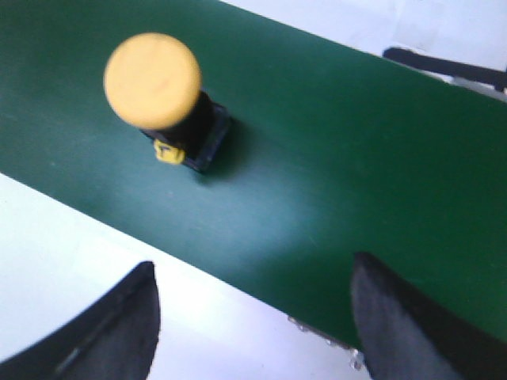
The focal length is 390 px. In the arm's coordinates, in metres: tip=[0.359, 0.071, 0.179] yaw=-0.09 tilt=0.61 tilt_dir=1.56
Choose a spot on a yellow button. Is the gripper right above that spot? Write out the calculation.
Yellow button: at (152, 74)
Where the gripper would land: (270, 285)
Error right in the image ≈ -0.036 m
Error up in the image ≈ 0.071 m
Image right, in the arm's axes = (cos(yaw), sin(yaw)) = (cos(-0.09), sin(-0.09)) = (0.996, -0.090)
Image up, in the arm's axes = (-sin(yaw), cos(yaw)) = (0.090, 0.996)
Move = error right × image right + error up × image up = -0.036 × (0.996, -0.090) + 0.071 × (0.090, 0.996) = (-0.029, 0.074) m
New position = tip + move = (0.359, 0.071) + (-0.029, 0.074) = (0.330, 0.145) m
Length of the move = √((-0.029)² + 0.074²) = 0.079 m
Lined up (within 0.02 m)? 0.079 ≥ 0.02, so no
